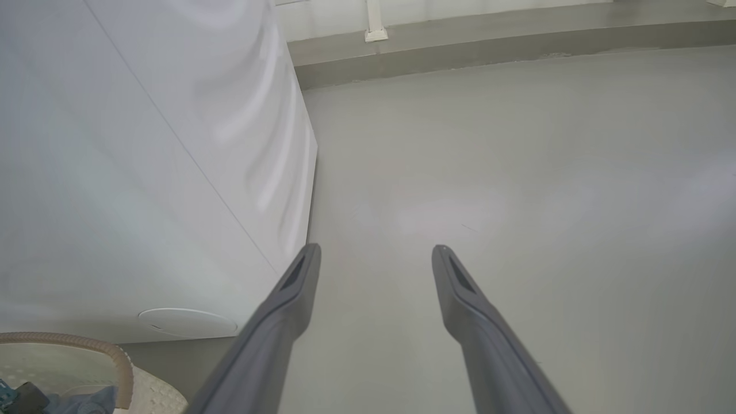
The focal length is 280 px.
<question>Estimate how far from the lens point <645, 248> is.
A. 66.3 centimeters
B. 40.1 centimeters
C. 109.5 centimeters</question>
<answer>B</answer>
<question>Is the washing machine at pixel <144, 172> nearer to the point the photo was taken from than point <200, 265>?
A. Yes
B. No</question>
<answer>A</answer>
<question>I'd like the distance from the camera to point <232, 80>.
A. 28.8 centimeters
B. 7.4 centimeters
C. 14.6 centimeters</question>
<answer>A</answer>
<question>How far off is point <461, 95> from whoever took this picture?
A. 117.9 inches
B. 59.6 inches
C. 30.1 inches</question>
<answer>C</answer>
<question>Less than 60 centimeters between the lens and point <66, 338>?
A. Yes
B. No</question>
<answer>A</answer>
